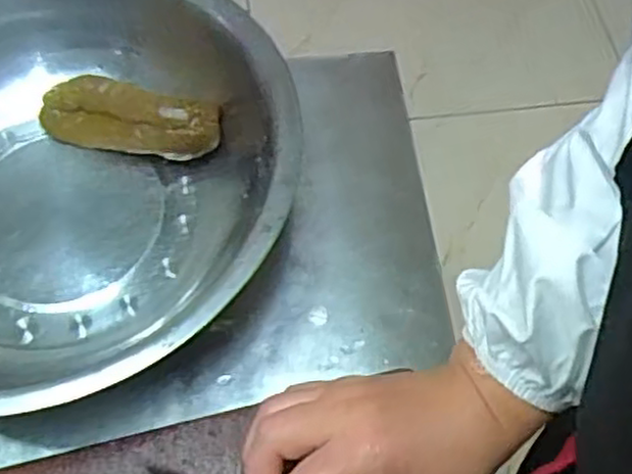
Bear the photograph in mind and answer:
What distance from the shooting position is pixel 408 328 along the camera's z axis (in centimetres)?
48.4

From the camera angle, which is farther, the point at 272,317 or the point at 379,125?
the point at 379,125

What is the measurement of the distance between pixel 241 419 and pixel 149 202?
17.9 centimetres

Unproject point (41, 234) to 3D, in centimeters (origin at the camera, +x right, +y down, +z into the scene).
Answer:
(-19.3, -0.2, 51.4)

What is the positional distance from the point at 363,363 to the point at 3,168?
0.300m

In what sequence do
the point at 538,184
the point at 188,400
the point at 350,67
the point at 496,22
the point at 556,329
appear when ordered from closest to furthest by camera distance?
1. the point at 556,329
2. the point at 538,184
3. the point at 188,400
4. the point at 350,67
5. the point at 496,22

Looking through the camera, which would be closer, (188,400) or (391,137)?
(188,400)

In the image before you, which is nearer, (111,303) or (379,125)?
(111,303)

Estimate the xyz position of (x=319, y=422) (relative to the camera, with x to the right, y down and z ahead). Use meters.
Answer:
(0.001, 0.090, 0.359)

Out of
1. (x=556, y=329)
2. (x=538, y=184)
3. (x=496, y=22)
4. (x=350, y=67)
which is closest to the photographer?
(x=556, y=329)

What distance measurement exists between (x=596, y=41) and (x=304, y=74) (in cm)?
148.5

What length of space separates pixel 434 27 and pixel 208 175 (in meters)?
1.478

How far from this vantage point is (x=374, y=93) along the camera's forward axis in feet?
1.903

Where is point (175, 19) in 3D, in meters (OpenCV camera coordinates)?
(-0.099, -0.153, 0.518)

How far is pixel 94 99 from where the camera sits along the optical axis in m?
0.535

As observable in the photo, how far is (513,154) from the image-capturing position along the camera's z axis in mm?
1474

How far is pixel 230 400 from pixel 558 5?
170.0cm

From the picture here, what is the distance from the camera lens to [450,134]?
149.8 centimetres

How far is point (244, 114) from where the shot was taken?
1.755 ft

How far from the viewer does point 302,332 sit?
0.480 meters

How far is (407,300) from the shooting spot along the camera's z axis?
0.491 m

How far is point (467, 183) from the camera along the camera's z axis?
4.636ft

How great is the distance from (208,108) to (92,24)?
0.332 ft
